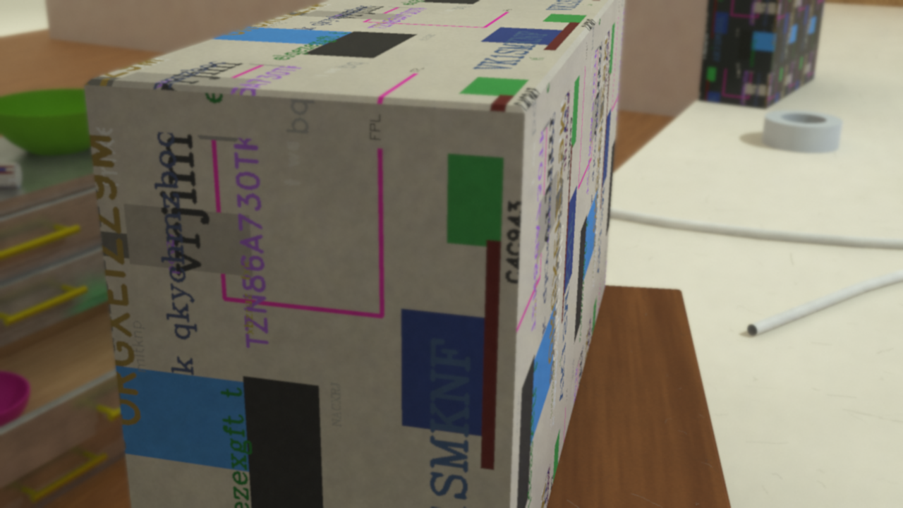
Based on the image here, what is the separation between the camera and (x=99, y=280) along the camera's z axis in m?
1.457

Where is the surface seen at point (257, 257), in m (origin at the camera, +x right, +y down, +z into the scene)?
(-0.029, 0.000, 0.155)

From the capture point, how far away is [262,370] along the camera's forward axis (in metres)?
0.161

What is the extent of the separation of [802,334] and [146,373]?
341 mm

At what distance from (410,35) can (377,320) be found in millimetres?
66

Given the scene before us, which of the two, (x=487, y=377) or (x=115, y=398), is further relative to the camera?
(x=115, y=398)

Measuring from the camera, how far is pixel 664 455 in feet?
0.769

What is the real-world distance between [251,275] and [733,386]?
11.07 inches

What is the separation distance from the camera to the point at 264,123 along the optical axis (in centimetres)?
14.7

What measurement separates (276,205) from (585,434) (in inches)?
4.68

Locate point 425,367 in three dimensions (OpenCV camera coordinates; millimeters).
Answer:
(-4, 17, 154)

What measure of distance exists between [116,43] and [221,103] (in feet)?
17.577

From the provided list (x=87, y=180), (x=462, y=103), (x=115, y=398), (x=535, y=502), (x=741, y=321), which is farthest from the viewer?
(x=87, y=180)

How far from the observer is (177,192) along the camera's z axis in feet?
0.506

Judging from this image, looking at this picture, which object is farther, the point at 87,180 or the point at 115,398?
the point at 87,180

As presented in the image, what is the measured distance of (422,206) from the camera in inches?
5.74

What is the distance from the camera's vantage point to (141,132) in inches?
5.99

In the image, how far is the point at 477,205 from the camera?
0.144 m

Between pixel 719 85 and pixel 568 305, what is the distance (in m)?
0.705

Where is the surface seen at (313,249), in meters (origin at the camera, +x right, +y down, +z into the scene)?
(-0.020, -0.001, 0.152)

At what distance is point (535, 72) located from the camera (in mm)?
161

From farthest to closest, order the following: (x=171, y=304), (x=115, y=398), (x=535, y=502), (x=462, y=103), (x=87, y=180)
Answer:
1. (x=87, y=180)
2. (x=115, y=398)
3. (x=535, y=502)
4. (x=171, y=304)
5. (x=462, y=103)
